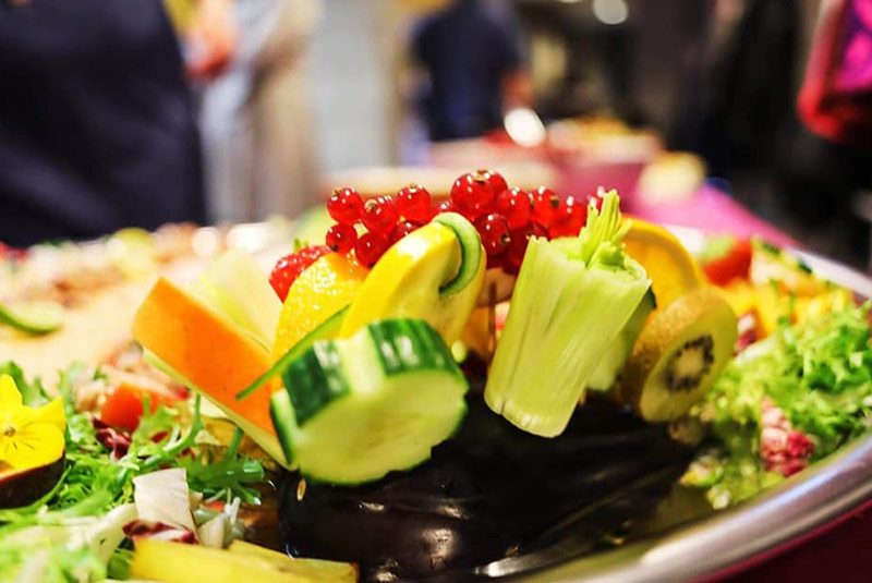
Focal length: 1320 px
The direct distance between the lemon slice @ (424, 279) and the cucumber slice @ (368, 402) works out to 3.8 centimetres.
From where the picture was taken, the melon wedge @ (207, 354) is about 35.6 centimetres away.
Looking through the camera, the lemon slice @ (424, 279) is about 32.9 centimetres away.
Looking through the camera, the cucumber slice @ (368, 402) is about 30.7 centimetres away.
From the viewpoint of this photo, the orange slice @ (316, 298) is 34.9 centimetres away.
In camera coordinates, the kiwi slice @ (679, 355) has a depth of 39.1 centimetres.
The distance from the camera to pixel (690, 389) is 40.2 centimetres.
